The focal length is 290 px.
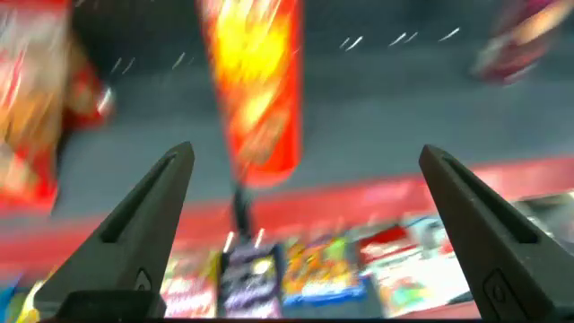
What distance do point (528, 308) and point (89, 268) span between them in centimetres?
10.4

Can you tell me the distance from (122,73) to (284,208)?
0.35 metres

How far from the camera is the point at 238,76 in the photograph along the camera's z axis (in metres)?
0.20

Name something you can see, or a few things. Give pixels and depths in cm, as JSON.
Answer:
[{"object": "red can", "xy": [261, 99], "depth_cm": 21.1}]

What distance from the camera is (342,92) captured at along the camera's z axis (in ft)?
1.24

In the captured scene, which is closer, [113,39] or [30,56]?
[30,56]

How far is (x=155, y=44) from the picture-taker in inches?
16.92

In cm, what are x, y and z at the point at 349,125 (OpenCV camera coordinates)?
(7.2, -4.8, 32.9)

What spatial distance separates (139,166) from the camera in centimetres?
29.2

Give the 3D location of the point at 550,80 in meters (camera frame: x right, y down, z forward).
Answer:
(0.364, -0.121, 0.399)

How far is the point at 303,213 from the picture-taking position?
25.9 cm

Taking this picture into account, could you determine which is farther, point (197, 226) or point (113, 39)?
point (113, 39)

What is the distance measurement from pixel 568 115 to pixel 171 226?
444mm

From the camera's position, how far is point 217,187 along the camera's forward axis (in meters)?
0.27

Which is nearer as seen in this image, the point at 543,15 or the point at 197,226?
the point at 197,226

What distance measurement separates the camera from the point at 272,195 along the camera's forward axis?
0.845 ft

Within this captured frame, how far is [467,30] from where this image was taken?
50.1 centimetres

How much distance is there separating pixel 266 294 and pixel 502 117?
1.583 feet
